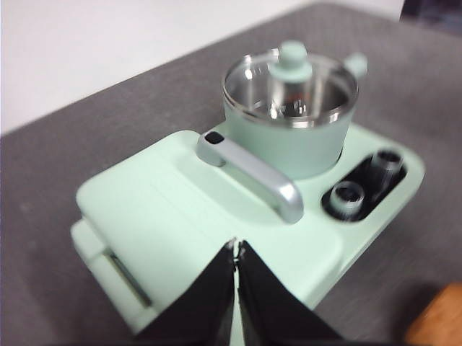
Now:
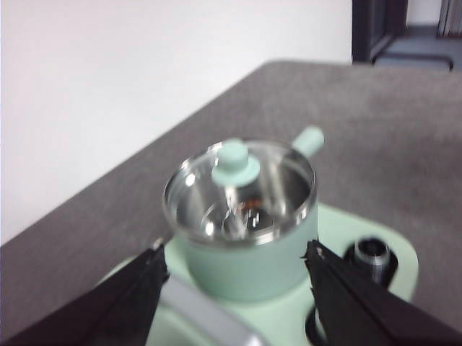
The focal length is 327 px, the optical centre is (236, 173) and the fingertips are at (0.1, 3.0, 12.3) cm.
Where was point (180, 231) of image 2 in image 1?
[236, 106]
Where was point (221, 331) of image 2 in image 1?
[266, 177]
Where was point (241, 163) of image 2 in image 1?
[298, 62]
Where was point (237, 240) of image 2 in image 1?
[280, 121]
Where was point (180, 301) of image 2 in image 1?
[233, 155]
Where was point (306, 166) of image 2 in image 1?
[350, 80]
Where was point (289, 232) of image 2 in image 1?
[322, 126]
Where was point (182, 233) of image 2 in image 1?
[238, 107]
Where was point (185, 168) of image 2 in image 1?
[247, 60]
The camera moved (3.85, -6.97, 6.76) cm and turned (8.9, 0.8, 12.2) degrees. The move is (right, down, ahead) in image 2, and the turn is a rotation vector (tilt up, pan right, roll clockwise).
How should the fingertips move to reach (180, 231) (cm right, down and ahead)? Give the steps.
Match in image 1: (236, 106)
Lens distortion: small
Corrected for the turn = (236, 106) rotated by (-8.9, -0.8, -12.2) degrees = (223, 159)
Disparity in y = 159 - 231 = -72 px
Pixels from centre = 159 - 173 = -14 px
Depth = (focal length * move down - pixels from centre * move ahead) / disparity = (327 * (-6.97) - (-14) * 6.76) / (-72) = (-2279.19 - (-94.64)) / (-72) = -2184.55 / (-72) = 30.3 cm
Right of the camera = (x - centre x) * depth / focal length = (180 - 236) * 30.3 / 327 = -5.2 cm
Down from the camera = (y - centre y) * depth / focal length = (231 - 173) * 30.3 / 327 = 5.4 cm
From the fingertips = (right, down, depth) - fingertips = (-5.2, 5.4, 30.3) - (0.1, 3.0, 12.3) = (-5.3, 2.4, 18.0) cm
Between the fingers? no
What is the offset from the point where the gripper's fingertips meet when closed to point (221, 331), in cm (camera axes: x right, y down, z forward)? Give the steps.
Match in image 1: (266, 177)
Lens distortion: small
Corrected for the turn = (266, 177) rotated by (-8.9, -0.8, -12.2) degrees = (267, 222)
Disparity in y = 222 - 331 = -109 px
Pixels from centre = 222 - 173 = 49 px
Depth = (focal length * move down - pixels from centre * move ahead) / disparity = (327 * (-6.97) - 49 * 6.76) / (-109) = (-2279.19 - 331.24) / (-109) = -2610.43 / (-109) = 23.9 cm
Right of the camera = (x - centre x) * depth / focal length = (221 - 236) * 23.9 / 327 = -1.1 cm
Down from the camera = (y - centre y) * depth / focal length = (331 - 173) * 23.9 / 327 = 11.5 cm
From the fingertips = (right, down, depth) - fingertips = (-1.1, 11.5, 23.9) - (0.1, 3.0, 12.3) = (-1.2, 8.5, 11.6) cm
Between the fingers? no
